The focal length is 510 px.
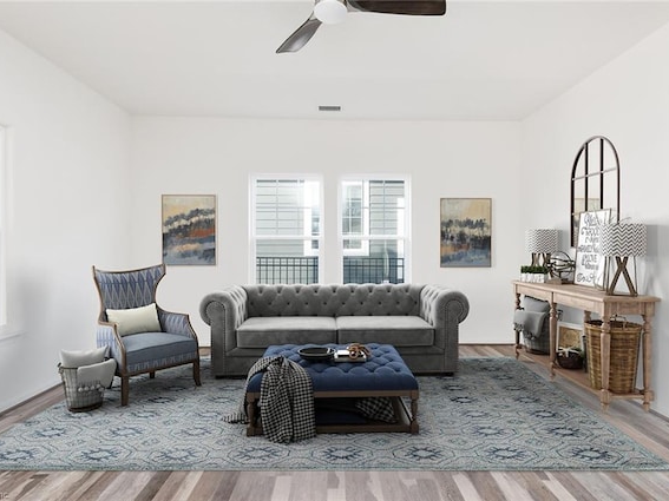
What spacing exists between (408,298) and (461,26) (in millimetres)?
2926

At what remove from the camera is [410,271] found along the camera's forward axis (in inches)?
259

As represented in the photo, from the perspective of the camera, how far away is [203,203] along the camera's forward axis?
253 inches

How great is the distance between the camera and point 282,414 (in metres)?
3.29

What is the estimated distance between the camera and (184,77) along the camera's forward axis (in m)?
4.86

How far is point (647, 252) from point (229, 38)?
362cm

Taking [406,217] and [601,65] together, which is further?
[406,217]

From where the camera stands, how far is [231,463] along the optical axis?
2942mm

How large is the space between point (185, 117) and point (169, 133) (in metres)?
0.29

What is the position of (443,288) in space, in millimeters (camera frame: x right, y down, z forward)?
(1121, 390, 5215)

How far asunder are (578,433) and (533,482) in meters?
0.89

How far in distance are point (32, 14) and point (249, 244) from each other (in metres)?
3.46

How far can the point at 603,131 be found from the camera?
4.52 meters

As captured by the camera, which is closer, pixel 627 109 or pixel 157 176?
pixel 627 109

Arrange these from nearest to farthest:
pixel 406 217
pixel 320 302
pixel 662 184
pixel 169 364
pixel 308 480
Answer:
1. pixel 308 480
2. pixel 662 184
3. pixel 169 364
4. pixel 320 302
5. pixel 406 217

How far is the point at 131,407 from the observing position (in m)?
3.99

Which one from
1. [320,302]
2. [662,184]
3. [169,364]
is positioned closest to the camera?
[662,184]

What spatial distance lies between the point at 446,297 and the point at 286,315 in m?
1.77

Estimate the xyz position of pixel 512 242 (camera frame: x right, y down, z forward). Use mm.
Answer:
(2301, -106, 6501)

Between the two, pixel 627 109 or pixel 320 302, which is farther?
pixel 320 302

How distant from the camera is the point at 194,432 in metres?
3.46

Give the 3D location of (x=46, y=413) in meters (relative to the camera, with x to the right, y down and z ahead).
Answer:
(-2.16, 1.22, 3.86)

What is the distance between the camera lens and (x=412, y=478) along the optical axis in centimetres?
275
